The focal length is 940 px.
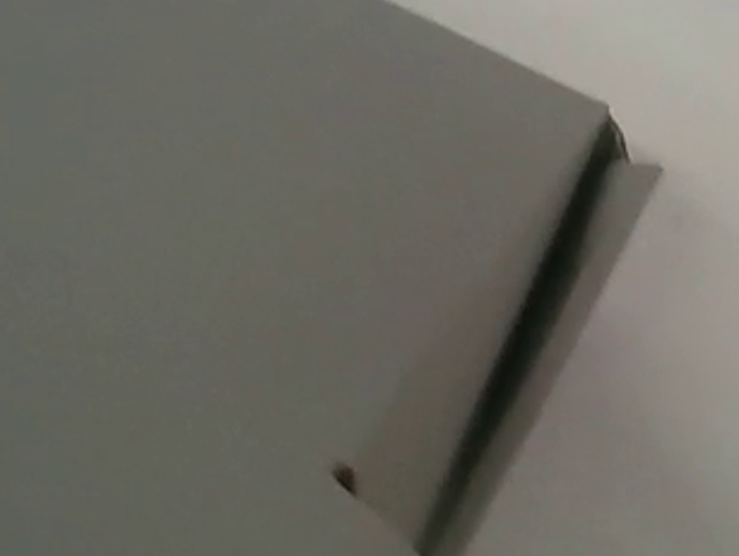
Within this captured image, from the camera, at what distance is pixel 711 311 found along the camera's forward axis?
0.180m

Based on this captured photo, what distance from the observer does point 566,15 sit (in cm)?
21.5

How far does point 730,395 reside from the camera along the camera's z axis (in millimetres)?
171

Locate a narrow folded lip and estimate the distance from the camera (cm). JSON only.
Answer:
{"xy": [569, 323], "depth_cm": 17.7}

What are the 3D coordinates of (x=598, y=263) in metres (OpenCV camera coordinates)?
(0.046, -0.003, 0.184)

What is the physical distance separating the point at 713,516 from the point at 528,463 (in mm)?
35

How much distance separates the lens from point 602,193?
0.193 metres

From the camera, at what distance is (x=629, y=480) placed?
16.2cm

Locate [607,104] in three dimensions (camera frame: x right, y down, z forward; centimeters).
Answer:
(5.2, -3.8, 20.4)

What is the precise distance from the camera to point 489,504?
6.28 inches

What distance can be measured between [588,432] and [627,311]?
2.7 cm

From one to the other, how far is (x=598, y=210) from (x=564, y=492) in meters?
0.061

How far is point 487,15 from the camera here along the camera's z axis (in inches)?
8.41

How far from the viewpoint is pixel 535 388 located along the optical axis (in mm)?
170
